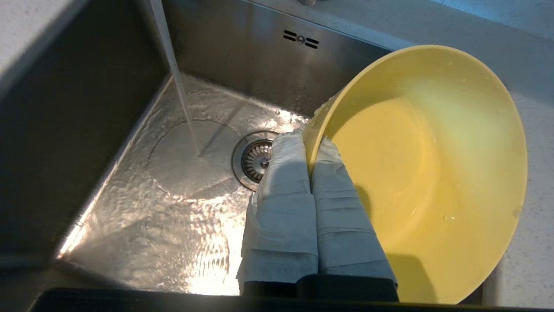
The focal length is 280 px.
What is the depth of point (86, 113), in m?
0.384
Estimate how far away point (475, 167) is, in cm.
17.7
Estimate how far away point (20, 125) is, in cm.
30.1
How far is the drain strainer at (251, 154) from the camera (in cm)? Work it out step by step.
True span ≈ 10.6 cm
Opposite edges: (243, 184), (259, 130)
Span in pixels = √((259 − 243)² + (184 − 130)²) = 56 px
Depth = focal length × true span ÷ span in pixels = 280 × 10.6 ÷ 56 = 53.0 cm
